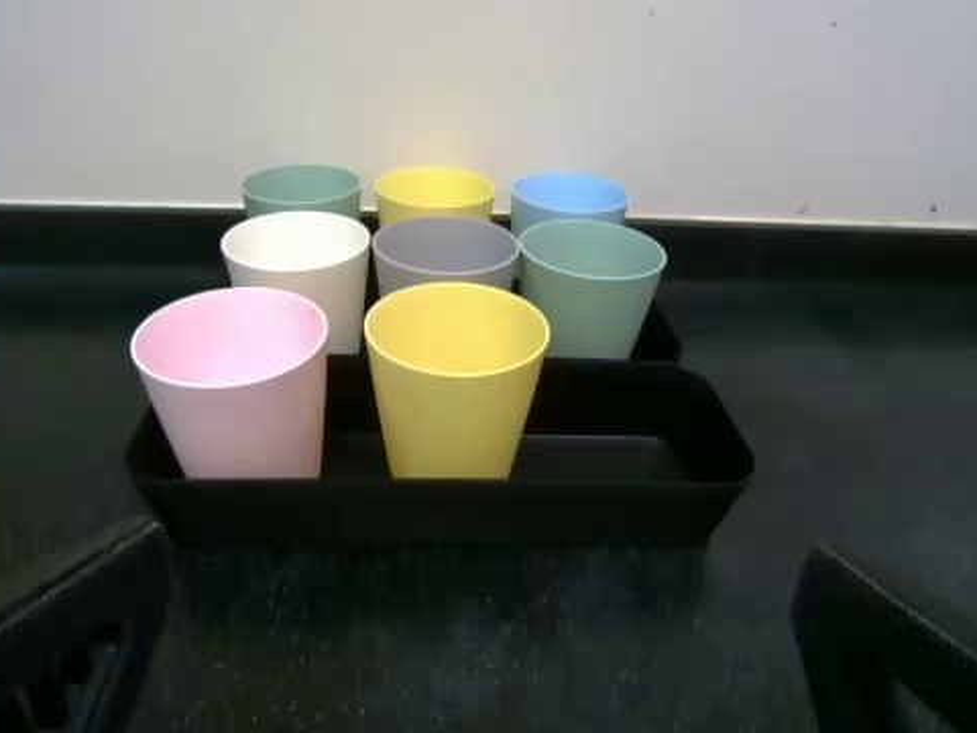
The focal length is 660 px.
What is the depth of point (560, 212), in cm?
40.4
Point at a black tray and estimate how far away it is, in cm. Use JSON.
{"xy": [599, 448], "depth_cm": 34.8}
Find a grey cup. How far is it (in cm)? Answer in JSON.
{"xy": [450, 247], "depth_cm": 38.1}
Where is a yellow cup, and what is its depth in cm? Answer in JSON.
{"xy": [454, 332], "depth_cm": 30.4}
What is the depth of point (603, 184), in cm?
46.1
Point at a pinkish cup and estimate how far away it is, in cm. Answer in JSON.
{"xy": [228, 347], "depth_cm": 29.8}
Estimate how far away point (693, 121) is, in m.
0.465
